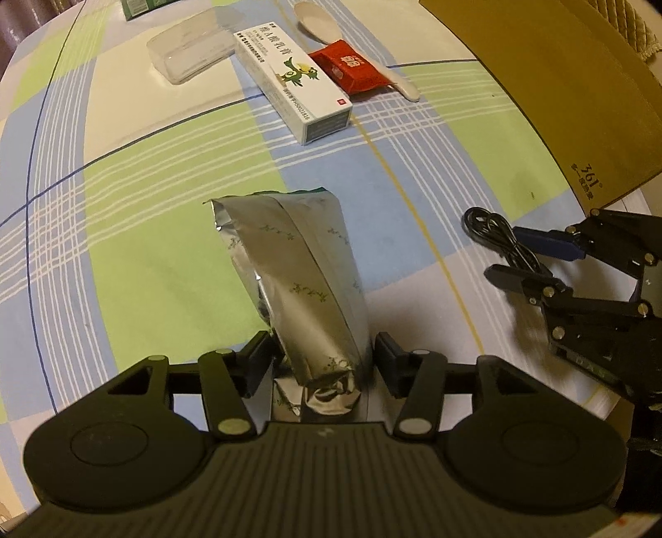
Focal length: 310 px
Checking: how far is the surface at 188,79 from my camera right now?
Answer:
About 8in.
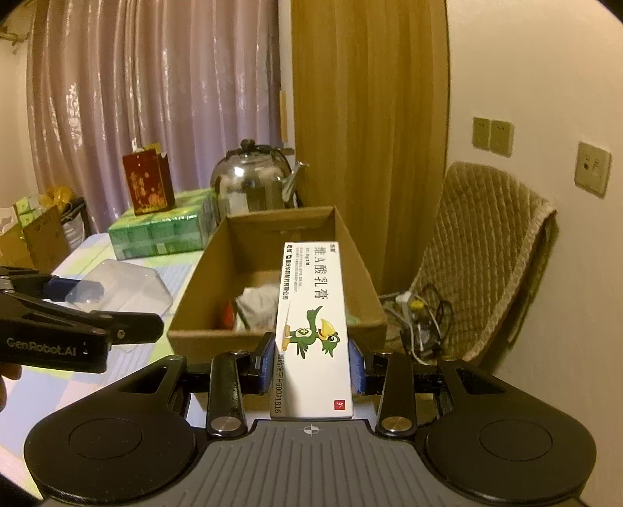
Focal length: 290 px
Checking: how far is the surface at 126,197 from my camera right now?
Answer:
About 58in.
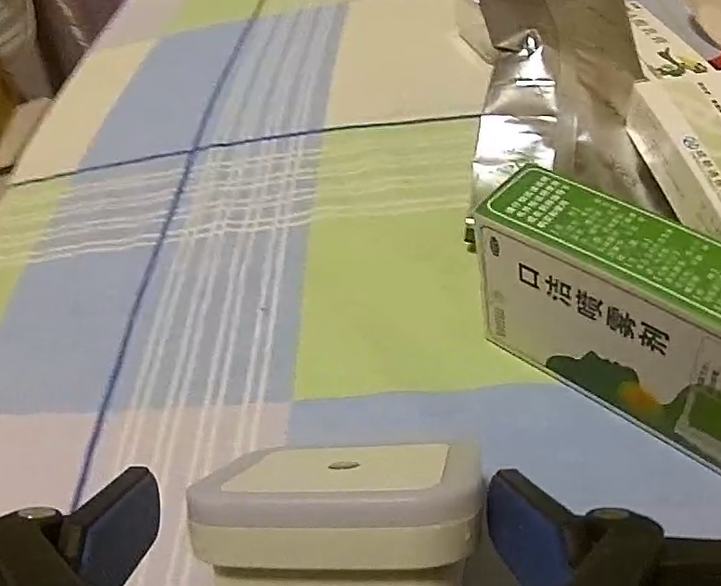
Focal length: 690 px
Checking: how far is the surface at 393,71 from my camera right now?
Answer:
About 15in.
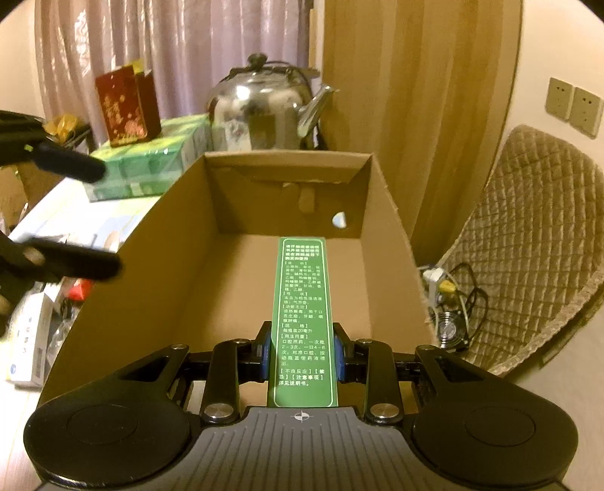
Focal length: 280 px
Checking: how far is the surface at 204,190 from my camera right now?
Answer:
About 13in.
